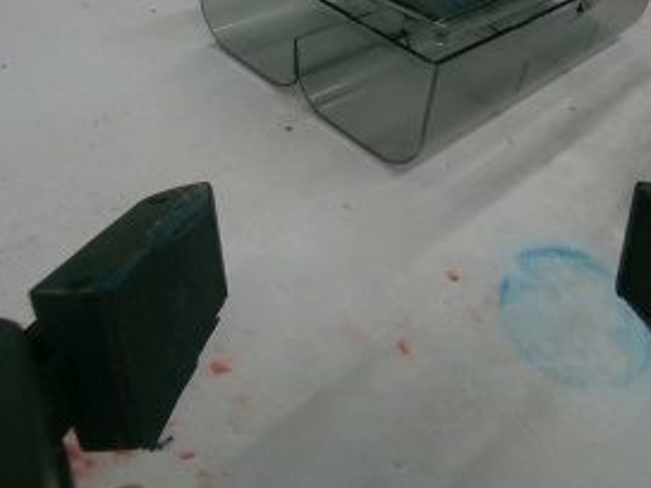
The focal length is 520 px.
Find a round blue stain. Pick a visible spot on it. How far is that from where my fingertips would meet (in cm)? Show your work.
Where the fingertips would meet: at (418, 224), depth ≈ 10.8 cm
Round blue stain: at (575, 333), depth ≈ 14.8 cm
Forward = object depth − fingertip depth = 14.8 − 10.8 = 4.0 cm
Right of the fingertips ≈ 4.7 cm
Down from the fingertips ≈ 2.9 cm
Straight-line distance = √(forward² + right² + down²) = √(4.0² + 4.7² + 2.9²) = 6.8 cm
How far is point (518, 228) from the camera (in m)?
0.173
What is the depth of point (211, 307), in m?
0.097
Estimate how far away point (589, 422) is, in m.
0.130
